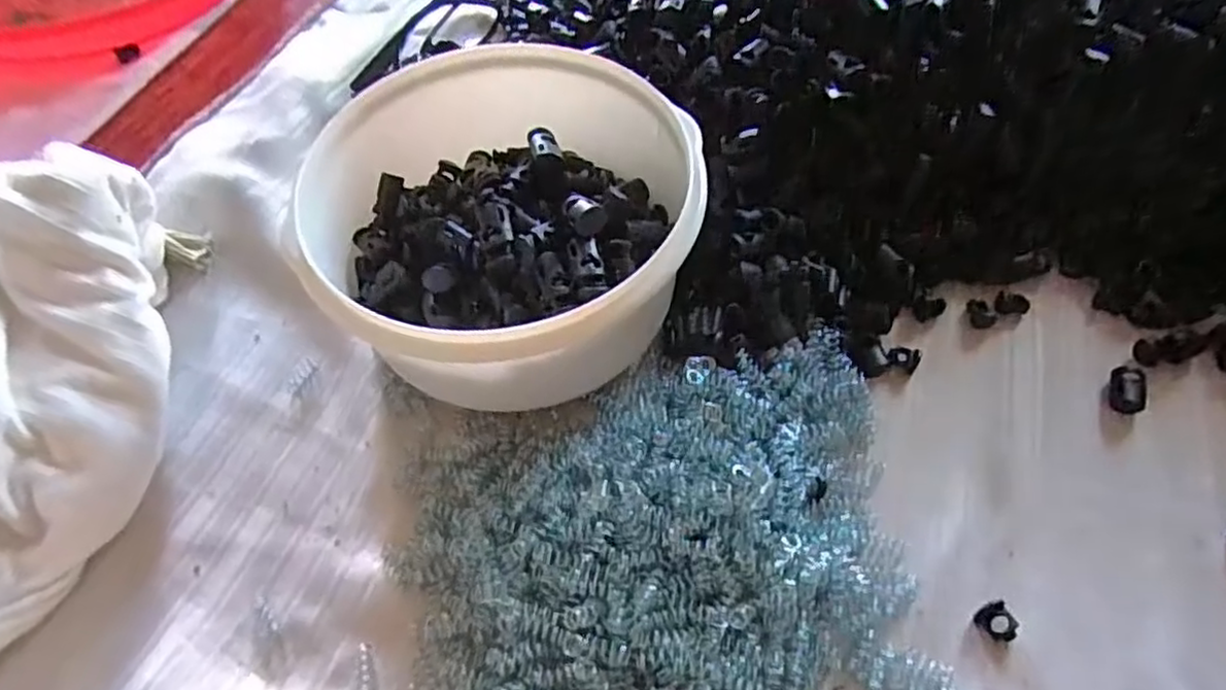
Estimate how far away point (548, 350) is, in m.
0.269
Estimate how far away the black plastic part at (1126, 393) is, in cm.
31.8
